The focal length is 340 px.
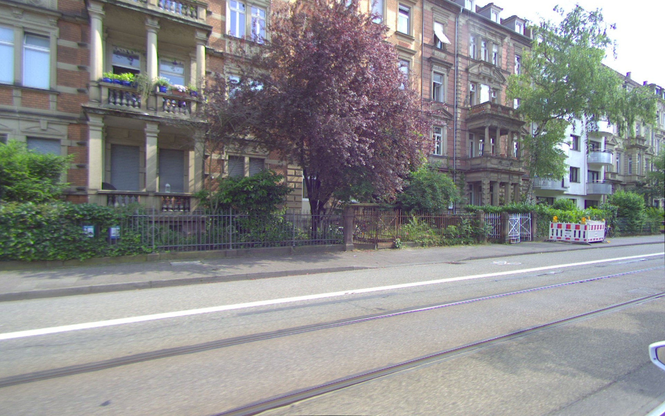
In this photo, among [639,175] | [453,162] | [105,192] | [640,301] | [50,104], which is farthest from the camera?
[639,175]

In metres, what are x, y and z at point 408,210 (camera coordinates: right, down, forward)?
(3.78, 0.02, 17.44)

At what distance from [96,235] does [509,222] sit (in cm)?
1773

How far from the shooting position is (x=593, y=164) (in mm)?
34754

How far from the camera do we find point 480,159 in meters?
23.3

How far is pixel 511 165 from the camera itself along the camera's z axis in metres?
24.6

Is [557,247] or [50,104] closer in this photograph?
[50,104]

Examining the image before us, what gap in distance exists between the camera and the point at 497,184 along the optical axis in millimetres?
26576

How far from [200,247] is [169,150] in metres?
6.74

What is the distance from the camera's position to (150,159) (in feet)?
41.8

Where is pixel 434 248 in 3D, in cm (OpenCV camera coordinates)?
(383, 142, 1317)

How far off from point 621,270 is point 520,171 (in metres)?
17.5

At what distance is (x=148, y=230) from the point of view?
9.54m

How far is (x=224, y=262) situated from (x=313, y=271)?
93.7 inches

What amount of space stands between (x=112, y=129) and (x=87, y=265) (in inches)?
295

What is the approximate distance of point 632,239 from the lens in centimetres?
1947

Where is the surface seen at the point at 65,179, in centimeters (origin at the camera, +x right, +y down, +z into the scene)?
(-1034, -115, 1311)

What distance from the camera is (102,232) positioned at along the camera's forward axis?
8.76 m

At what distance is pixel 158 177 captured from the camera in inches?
581

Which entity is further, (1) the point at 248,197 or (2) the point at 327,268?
(1) the point at 248,197

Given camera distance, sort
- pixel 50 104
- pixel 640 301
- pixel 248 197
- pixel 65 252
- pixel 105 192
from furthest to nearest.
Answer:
pixel 50 104
pixel 105 192
pixel 248 197
pixel 65 252
pixel 640 301

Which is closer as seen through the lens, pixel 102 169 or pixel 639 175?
pixel 102 169

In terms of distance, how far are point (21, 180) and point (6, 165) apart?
49 centimetres
